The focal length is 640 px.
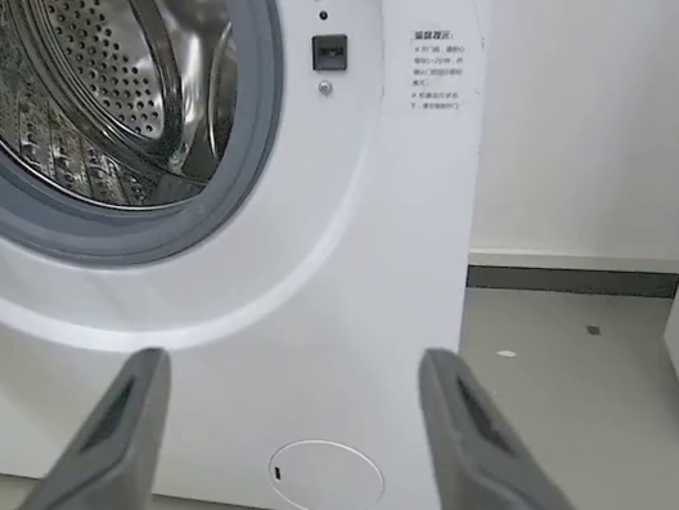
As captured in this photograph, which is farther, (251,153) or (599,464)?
(599,464)

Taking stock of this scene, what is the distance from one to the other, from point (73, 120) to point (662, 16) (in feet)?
2.427

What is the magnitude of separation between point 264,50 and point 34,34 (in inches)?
20.50

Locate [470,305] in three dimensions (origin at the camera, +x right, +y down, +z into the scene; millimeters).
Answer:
(204, 81, 1013)

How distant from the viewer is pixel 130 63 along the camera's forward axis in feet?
2.710

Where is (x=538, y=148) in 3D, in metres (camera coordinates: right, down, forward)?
(0.274, -0.146, 0.926)

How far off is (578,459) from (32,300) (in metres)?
0.622

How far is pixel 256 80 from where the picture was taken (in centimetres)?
43.4

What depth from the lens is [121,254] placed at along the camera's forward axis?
0.521 m

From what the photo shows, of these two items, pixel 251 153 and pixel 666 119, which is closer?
pixel 251 153

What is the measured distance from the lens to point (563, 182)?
0.944 meters

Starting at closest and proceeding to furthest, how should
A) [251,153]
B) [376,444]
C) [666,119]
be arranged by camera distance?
[251,153], [376,444], [666,119]

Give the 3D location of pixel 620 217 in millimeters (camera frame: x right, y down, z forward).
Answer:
(403, -53, 957)

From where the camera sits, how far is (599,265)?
99.8cm

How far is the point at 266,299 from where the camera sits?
51.2 cm

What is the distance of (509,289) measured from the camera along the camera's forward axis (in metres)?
1.048

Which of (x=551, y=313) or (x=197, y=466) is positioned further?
(x=551, y=313)

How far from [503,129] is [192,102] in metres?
0.427

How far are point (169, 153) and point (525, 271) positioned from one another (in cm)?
57.2

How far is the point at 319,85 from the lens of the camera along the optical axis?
1.416 feet

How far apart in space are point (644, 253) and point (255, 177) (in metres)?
0.721

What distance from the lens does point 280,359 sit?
52.9 cm

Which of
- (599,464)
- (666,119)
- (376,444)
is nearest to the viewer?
(376,444)
